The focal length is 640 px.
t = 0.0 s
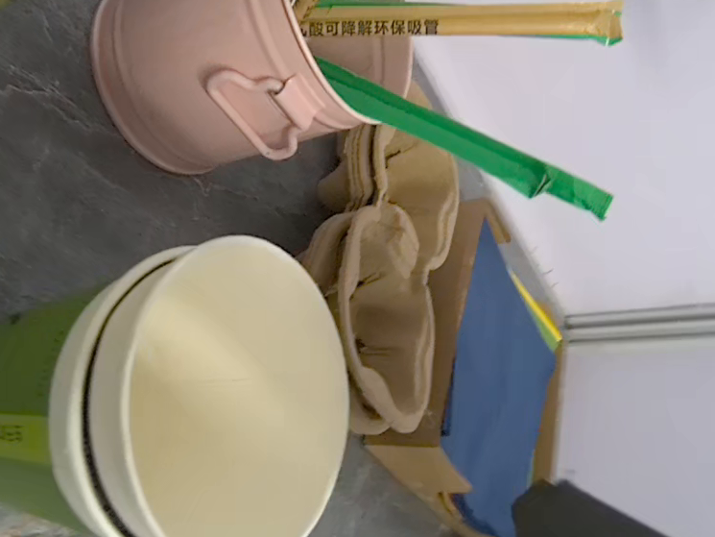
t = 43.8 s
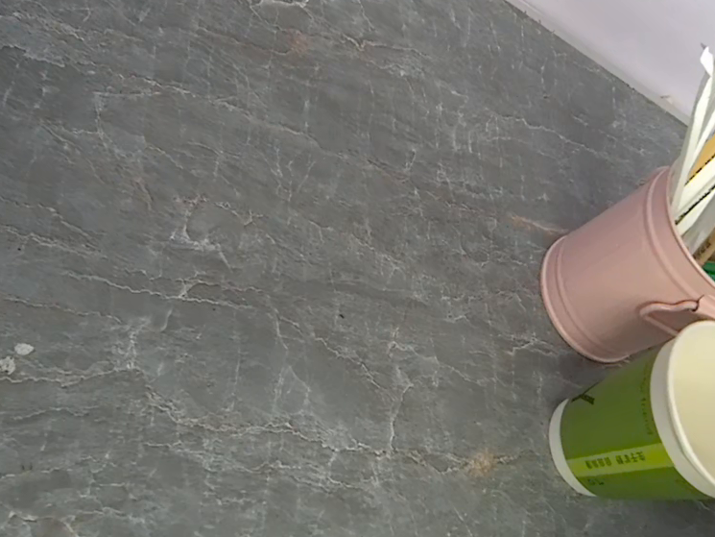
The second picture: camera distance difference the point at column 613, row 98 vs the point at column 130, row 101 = 18.9 cm
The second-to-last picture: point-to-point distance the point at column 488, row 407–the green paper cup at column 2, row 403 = 38.8 cm
